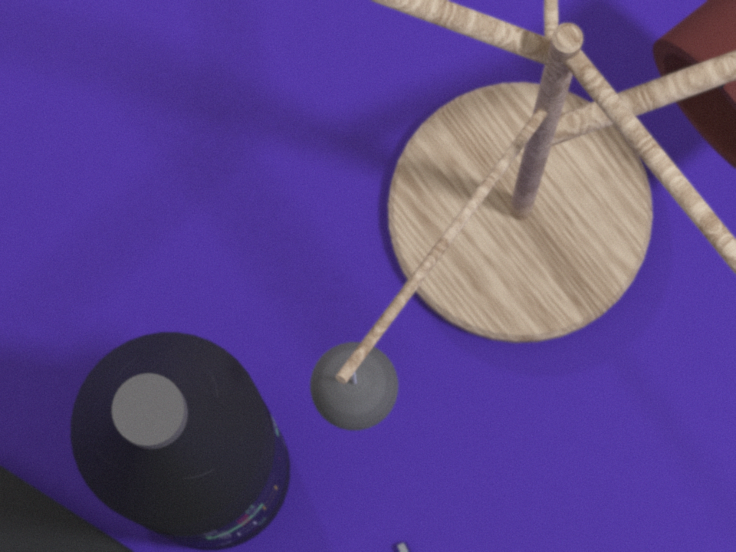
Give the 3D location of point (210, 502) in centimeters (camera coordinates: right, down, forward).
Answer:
(-7.0, 10.0, 97.0)

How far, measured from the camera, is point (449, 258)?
121.8 cm

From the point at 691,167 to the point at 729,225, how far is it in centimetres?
3.9

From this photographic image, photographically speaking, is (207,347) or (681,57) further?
(681,57)

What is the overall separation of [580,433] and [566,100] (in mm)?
187

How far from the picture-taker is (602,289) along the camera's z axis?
3.982 feet

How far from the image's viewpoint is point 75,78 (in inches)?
49.33

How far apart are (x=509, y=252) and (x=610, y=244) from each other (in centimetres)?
5.6

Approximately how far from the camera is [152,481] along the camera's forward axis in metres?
0.948

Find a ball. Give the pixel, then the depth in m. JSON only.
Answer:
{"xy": [352, 397], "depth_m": 0.965}

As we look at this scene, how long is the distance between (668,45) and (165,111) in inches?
11.92

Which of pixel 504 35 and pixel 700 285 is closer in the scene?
pixel 504 35

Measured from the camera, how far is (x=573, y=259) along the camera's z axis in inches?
47.91

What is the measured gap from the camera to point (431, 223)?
1.221 meters

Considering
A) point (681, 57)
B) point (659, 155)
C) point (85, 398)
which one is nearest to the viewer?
point (659, 155)

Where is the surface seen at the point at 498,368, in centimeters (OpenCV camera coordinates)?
(7.3, 5.2, 122.1)

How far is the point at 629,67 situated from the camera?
1.250 m

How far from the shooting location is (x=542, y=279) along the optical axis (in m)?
1.215
